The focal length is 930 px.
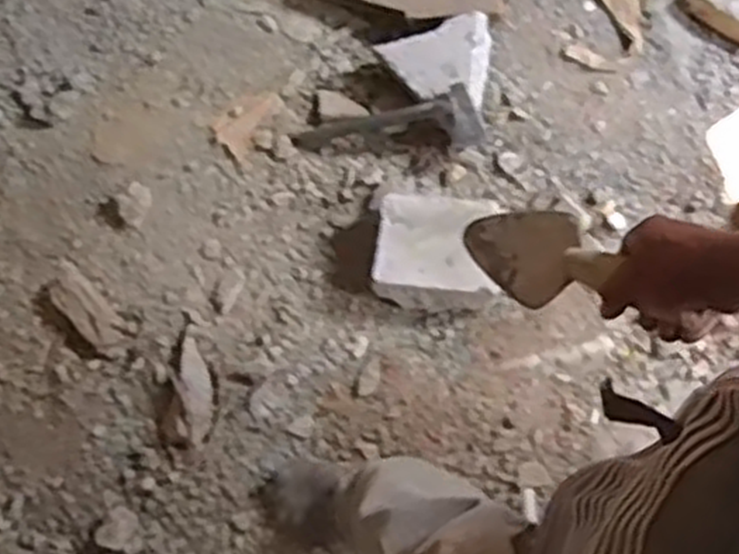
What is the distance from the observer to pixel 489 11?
4.146 feet

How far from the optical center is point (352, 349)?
1310 millimetres

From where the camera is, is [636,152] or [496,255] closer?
[496,255]

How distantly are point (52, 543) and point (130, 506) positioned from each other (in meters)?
0.11

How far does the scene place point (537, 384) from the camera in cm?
127.5

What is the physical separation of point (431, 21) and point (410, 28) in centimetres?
4.9

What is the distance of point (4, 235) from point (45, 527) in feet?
1.34

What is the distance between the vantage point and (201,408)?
1.32 m

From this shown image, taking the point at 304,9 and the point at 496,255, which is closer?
the point at 496,255

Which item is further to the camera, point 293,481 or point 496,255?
point 293,481

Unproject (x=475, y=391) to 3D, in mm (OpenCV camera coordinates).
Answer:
(147, 154, 1287)

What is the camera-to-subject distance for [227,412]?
4.342 feet

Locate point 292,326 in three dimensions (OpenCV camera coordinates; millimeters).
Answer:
(-102, 65, 1323)

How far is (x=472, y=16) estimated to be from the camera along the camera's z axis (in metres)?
1.25

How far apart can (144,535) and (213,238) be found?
0.40 meters

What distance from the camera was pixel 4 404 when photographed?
137.4cm

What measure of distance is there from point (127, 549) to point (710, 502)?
108.1 cm

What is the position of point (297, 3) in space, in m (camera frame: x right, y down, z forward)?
(-0.105, -0.408, 1.365)

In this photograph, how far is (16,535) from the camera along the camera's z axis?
1.36m

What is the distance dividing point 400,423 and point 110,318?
42.9 cm

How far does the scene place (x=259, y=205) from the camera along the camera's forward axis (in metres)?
1.34
